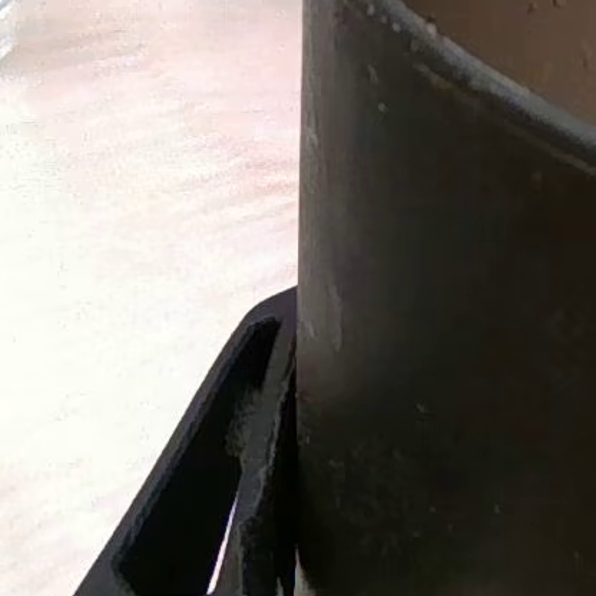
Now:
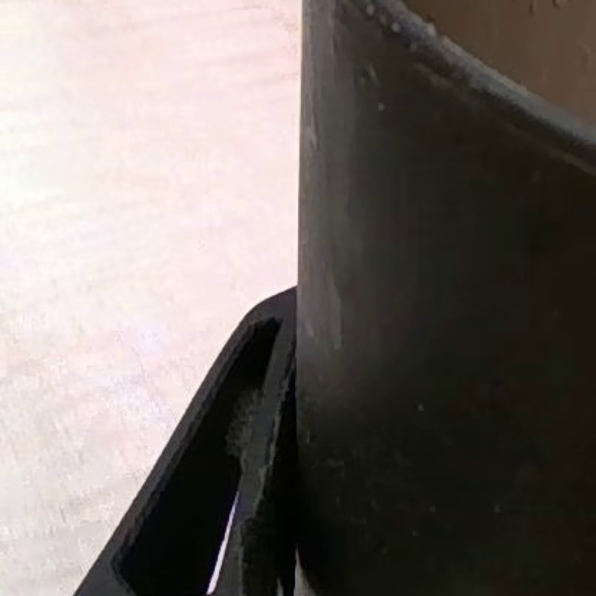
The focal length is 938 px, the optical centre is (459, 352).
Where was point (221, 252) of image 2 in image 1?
[169, 378]
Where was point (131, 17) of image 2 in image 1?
[91, 147]
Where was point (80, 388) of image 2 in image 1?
[46, 514]
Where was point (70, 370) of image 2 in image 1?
[37, 497]
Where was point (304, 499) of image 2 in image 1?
on the gripper
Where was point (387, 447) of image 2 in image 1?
on the gripper
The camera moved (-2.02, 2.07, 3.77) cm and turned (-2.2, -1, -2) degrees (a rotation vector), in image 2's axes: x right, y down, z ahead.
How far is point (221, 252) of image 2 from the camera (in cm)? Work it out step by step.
Match in image 1: (169, 378)
Lens distortion: small
Without the rotation = (169, 378) rotated by (2.2, 1, 2) degrees = (187, 332)
Parallax in y = 332 - 252 = 80 px
Pixels from centre = 332 - 352 = -20 px
Depth = (focal length * move down - pixels from centre * move ahead) / parallax = (938 * 2.07 - (-20) * 3.77) / 80 = (1941.66 - (-75.4)) / 80 = 2017.06 / 80 = 25.2 cm
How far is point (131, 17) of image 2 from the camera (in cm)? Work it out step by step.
Match in image 1: (91, 147)
Lens distortion: small
Without the rotation = (91, 147) rotated by (2.2, 1, 2) degrees = (114, 98)
Parallax in y = 98 - 17 = 81 px
Pixels from centre = 98 - 352 = -254 px
Depth = (focal length * move down - pixels from centre * move ahead) / parallax = (938 * 2.07 - (-254) * 3.77) / 81 = (1941.66 - (-957.58)) / 81 = 2899.24 / 81 = 35.8 cm
